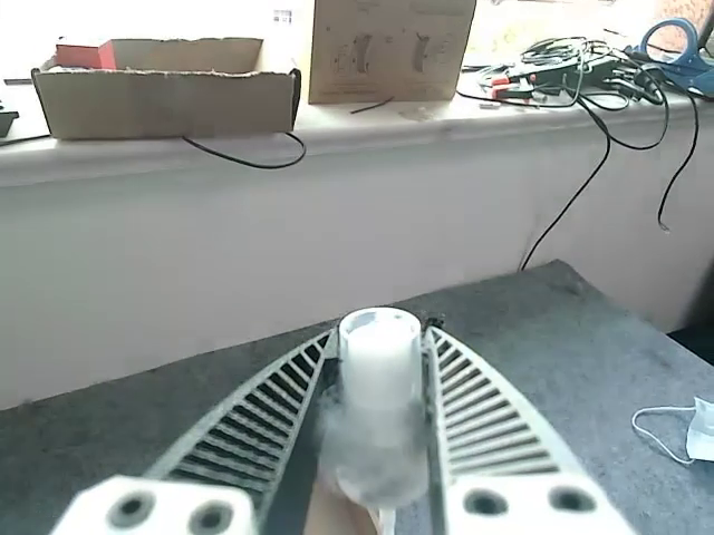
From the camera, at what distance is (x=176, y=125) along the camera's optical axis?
1.305 feet

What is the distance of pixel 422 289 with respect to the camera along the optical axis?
69.6cm

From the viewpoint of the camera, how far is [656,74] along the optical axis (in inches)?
31.42

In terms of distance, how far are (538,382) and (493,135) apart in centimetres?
29.2

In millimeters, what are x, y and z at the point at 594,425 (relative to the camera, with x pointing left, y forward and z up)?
(-250, 533, -167)

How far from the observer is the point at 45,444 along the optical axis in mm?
460

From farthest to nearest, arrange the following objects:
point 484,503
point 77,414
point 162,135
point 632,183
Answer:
point 632,183, point 77,414, point 162,135, point 484,503

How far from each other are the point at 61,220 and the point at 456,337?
1.468ft

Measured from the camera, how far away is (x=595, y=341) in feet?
2.132

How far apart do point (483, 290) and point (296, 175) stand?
0.351 metres

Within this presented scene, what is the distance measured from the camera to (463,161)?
0.609m

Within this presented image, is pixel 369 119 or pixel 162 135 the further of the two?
pixel 369 119

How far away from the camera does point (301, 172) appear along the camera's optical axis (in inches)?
20.08

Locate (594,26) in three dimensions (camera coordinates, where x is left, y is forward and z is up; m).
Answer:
(-0.527, 1.118, 0.533)

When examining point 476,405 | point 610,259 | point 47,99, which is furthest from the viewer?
point 610,259

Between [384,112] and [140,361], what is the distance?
372 mm

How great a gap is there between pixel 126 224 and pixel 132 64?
0.152 metres

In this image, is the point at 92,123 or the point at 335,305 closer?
the point at 92,123

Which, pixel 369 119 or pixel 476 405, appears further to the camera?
pixel 369 119

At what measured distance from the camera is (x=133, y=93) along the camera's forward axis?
0.372m

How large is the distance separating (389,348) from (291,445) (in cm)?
3.7

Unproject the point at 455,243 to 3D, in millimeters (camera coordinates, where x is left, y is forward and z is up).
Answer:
(-135, 681, 31)

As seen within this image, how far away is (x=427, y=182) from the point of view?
600 millimetres
